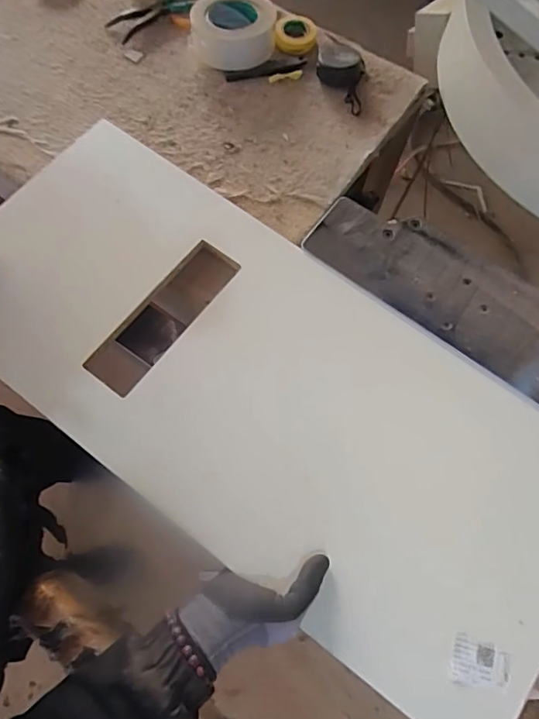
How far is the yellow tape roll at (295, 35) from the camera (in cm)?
74.8
